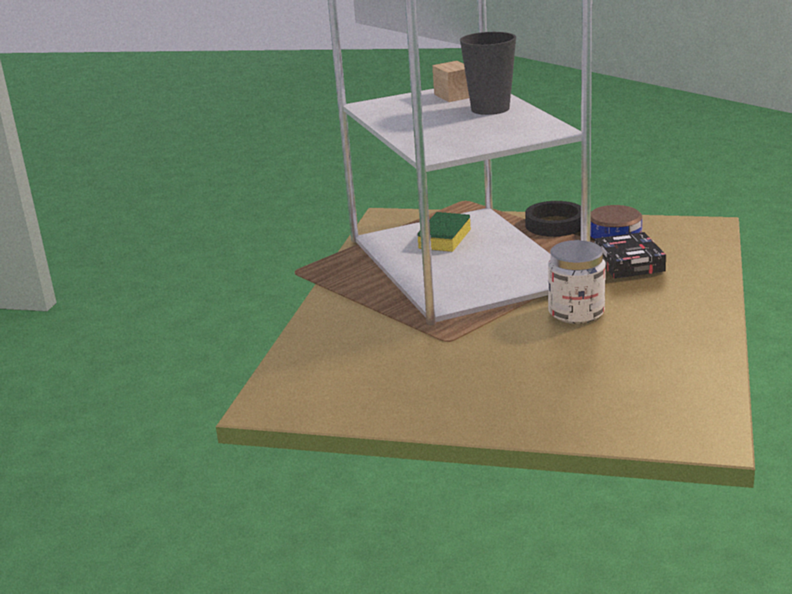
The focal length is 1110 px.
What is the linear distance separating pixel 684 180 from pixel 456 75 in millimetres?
2661

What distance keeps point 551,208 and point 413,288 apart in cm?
35.1

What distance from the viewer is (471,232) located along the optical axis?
1.799 metres

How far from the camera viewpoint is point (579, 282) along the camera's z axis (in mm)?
1482

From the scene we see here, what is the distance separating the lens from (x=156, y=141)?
504.8 cm

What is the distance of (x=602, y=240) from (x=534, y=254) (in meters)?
0.106

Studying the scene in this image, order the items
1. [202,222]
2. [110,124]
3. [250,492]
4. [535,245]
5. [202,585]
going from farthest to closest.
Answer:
[110,124] > [202,222] > [250,492] > [202,585] > [535,245]

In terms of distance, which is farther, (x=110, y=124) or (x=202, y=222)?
(x=110, y=124)

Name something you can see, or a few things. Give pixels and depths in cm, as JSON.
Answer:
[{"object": "sponge", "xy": [447, 230], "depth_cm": 174.0}]

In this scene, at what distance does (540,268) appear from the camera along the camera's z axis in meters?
1.657

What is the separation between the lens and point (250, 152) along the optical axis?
4.811 metres

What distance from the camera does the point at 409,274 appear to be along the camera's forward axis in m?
1.673

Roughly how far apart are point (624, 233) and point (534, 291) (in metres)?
0.226

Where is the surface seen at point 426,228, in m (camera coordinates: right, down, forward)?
(0.041, -0.091, 1.473)

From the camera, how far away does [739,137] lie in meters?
4.540

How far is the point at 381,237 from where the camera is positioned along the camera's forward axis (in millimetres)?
1806

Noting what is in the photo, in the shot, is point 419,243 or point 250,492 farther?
point 250,492

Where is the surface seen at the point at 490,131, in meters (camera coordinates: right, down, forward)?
(0.133, -0.232, 1.553)
